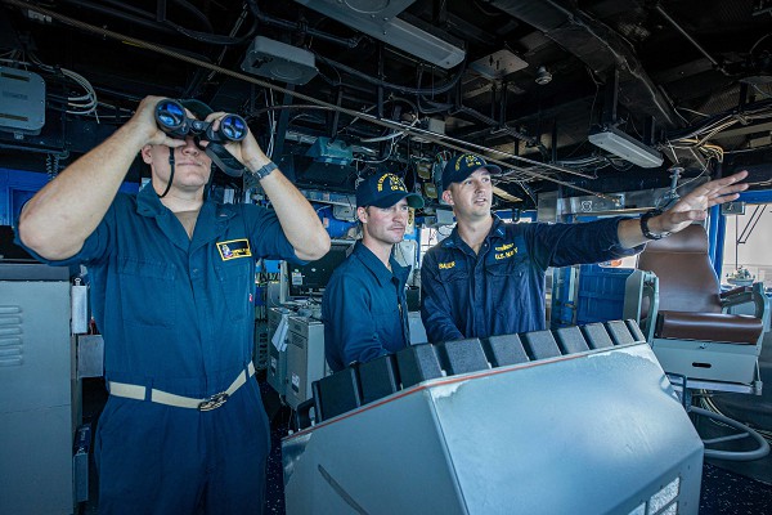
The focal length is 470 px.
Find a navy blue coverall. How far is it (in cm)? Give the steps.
Location: (179, 353)
Opposite edges: (148, 186), (182, 513)
Size in pixels = sqrt((182 - 148)**2 + (513 - 186)**2) = 329 px
True size ~ 74.7 cm
Distance from the camera = focal length * true size / size in pixels = 470 * 74.7 / 329 = 106.7 cm
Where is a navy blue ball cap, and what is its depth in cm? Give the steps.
Location: (385, 192)
Opposite edges: (357, 189), (422, 198)
Size in pixels = sqrt((422 - 357)**2 + (198 - 189)**2) = 66 px
True size ~ 22.2 cm
Distance from the camera = focal length * true size / size in pixels = 470 * 22.2 / 66 = 158.1 cm
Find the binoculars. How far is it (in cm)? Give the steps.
Location: (205, 133)
Opposite edges: (156, 107), (245, 169)
Size in pixels = sqrt((245 - 156)**2 + (169 - 107)**2) = 108 px
True size ~ 23.3 cm
Distance from the camera = focal length * true size / size in pixels = 470 * 23.3 / 108 = 101.4 cm
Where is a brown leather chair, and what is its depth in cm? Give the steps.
Location: (699, 326)
Opposite edges: (660, 241), (758, 457)
Size in pixels = sqrt((758 - 660)**2 + (457 - 241)**2) = 237 px
True size ~ 131.2 cm
Distance from the camera = focal length * true size / size in pixels = 470 * 131.2 / 237 = 260.2 cm
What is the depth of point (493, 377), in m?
0.66
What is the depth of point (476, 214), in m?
1.56
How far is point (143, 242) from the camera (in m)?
1.07
